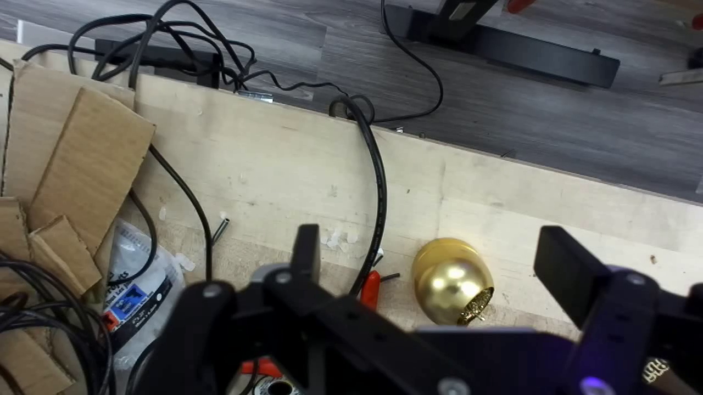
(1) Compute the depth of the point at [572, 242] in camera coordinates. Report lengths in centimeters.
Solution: About 14.0 cm from the camera.
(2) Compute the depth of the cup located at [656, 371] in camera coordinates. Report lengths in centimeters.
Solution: About 35.4 cm from the camera.
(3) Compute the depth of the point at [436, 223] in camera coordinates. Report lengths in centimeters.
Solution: About 37.9 cm from the camera.
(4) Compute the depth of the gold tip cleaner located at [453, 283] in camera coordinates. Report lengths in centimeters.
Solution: About 31.9 cm from the camera.
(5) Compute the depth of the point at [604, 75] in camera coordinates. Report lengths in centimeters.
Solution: About 114.7 cm from the camera.
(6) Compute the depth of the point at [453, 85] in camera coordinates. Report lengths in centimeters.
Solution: About 123.2 cm from the camera.
